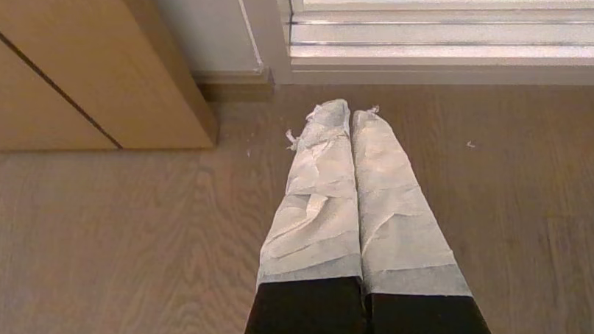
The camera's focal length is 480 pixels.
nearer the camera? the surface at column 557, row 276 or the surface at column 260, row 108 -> surface at column 557, row 276
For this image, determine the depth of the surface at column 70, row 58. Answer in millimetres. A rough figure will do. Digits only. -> 551
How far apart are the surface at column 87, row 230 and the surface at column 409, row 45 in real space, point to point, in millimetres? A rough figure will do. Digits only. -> 619
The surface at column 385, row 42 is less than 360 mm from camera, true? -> No
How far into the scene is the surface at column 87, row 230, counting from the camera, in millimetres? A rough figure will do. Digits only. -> 800
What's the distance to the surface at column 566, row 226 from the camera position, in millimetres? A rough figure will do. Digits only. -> 728
